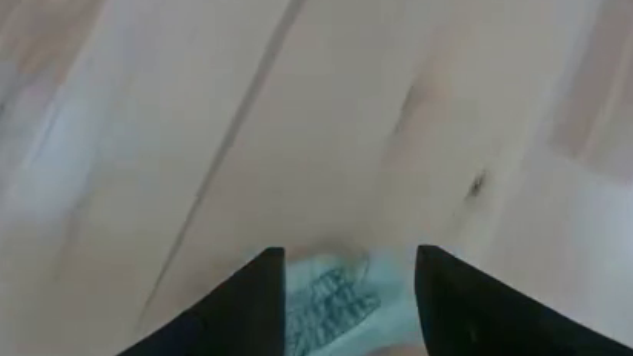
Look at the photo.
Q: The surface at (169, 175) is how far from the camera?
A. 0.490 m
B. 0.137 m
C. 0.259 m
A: B
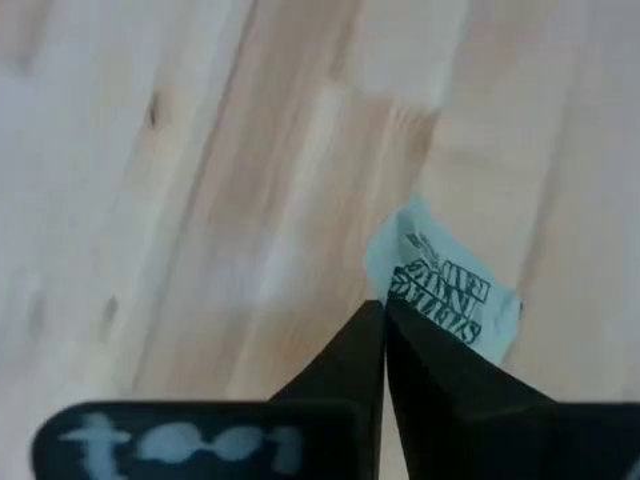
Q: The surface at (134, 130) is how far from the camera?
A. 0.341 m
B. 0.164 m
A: B
